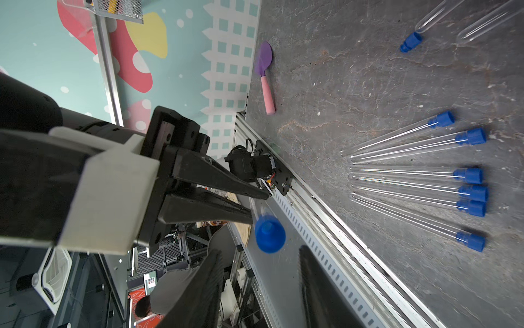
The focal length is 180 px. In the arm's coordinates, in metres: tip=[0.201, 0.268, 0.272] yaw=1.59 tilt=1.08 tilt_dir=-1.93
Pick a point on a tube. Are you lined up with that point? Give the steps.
Tube: pixel (443, 120)
Going straight down, the gripper lands at: (446, 190)
Error right in the picture ≈ -0.008 m
Error up in the picture ≈ 0.078 m
Picture right, in the arm's axes = (cos(yaw), sin(yaw)) = (cos(1.59), sin(1.59)) = (-0.019, 1.000)
Picture up, in the arm's axes = (-sin(yaw), cos(yaw)) = (-1.000, -0.019)
Move = error right × picture right + error up × picture up = -0.008 × (-0.019, 1.000) + 0.078 × (-1.000, -0.019) = (-0.078, -0.009) m
Goal = tip + move = (0.201, 0.268) + (-0.078, -0.009) = (0.123, 0.259) m
Distance to move = √((-0.078)² + (-0.009)²) = 0.079 m
Lined up (within 0.02 m)? 0.079 ≥ 0.02, so no
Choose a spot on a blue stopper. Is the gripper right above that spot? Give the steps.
Blue stopper: pixel (413, 40)
Going straight down, the gripper lands at: (446, 190)
Error right in the picture ≈ -0.043 m
Error up in the picture ≈ 0.172 m
Picture right, in the arm's axes = (cos(yaw), sin(yaw)) = (cos(1.59), sin(1.59)) = (-0.019, 1.000)
Picture up, in the arm's axes = (-sin(yaw), cos(yaw)) = (-1.000, -0.019)
Move = error right × picture right + error up × picture up = -0.043 × (-0.019, 1.000) + 0.172 × (-1.000, -0.019) = (-0.171, -0.046) m
Goal = tip + move = (0.201, 0.268) + (-0.171, -0.046) = (0.030, 0.222) m
Distance to move = √((-0.171)² + (-0.046)²) = 0.177 m
Lined up (within 0.02 m)? 0.177 ≥ 0.02, so no
